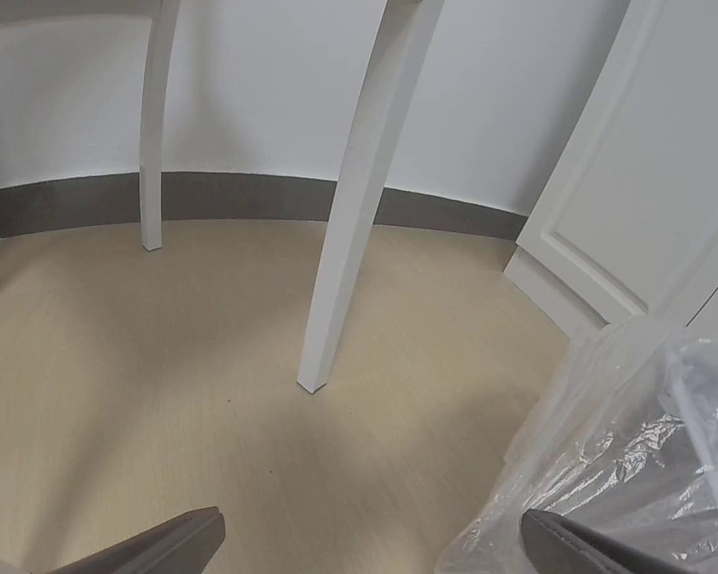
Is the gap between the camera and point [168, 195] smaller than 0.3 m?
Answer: no
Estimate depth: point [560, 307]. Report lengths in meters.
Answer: about 0.644 m
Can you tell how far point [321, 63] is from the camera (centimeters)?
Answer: about 54.8 cm
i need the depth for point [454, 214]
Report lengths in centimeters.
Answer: about 88.9 cm
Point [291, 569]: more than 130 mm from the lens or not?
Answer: yes
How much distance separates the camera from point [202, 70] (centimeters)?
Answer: about 47.6 cm
